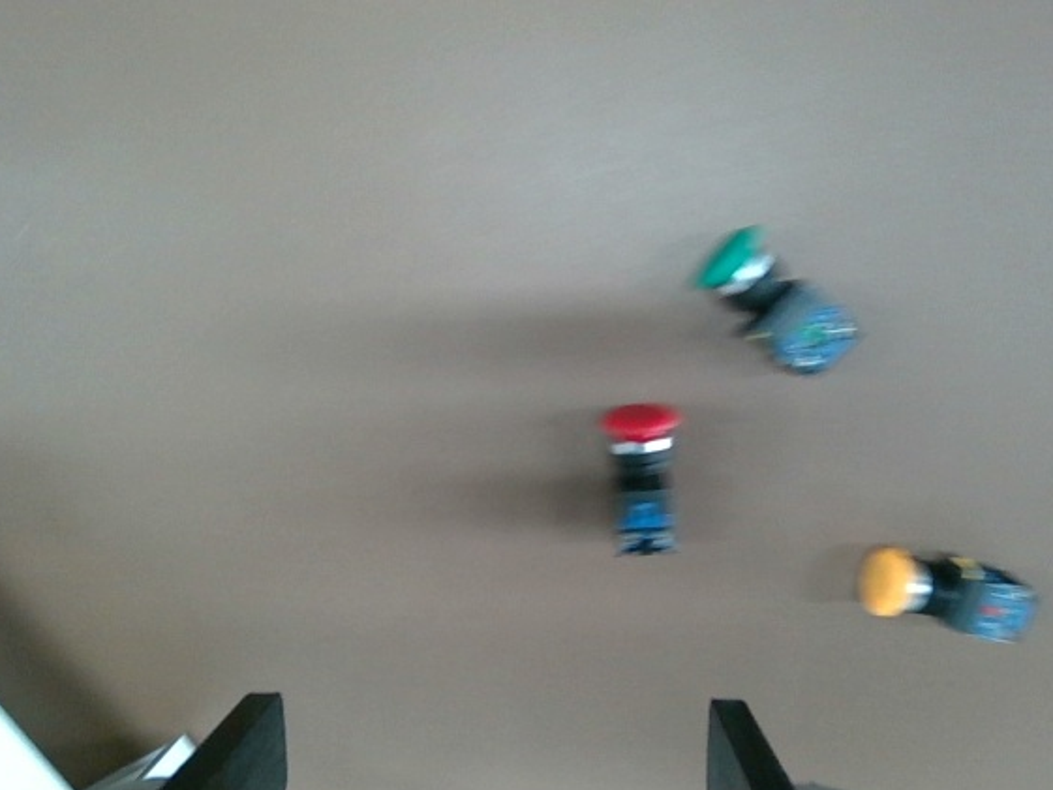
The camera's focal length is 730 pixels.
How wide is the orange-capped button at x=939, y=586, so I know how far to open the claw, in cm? 3.8 cm, roughly.
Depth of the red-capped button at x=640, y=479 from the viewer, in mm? It's 389 mm away.
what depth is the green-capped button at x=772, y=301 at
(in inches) Roughly 14.3 in.
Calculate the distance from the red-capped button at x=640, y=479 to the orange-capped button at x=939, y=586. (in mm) My estimate is 175 mm.
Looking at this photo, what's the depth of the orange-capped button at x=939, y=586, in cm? Around 39.6 cm.
